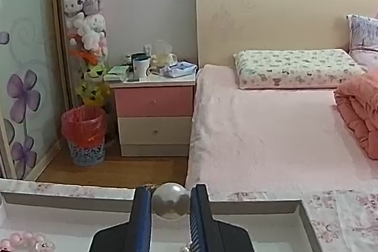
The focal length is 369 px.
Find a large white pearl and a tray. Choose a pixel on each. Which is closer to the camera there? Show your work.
Large white pearl: pixel (171, 199), depth: about 11.8 cm
Tray: pixel (312, 243), depth: about 28.7 cm
Compare the depths: 11.8 < 28.7
Closer to the camera: large white pearl
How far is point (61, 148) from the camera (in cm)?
224.2
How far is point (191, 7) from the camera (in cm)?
216.8
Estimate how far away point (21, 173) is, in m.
1.770
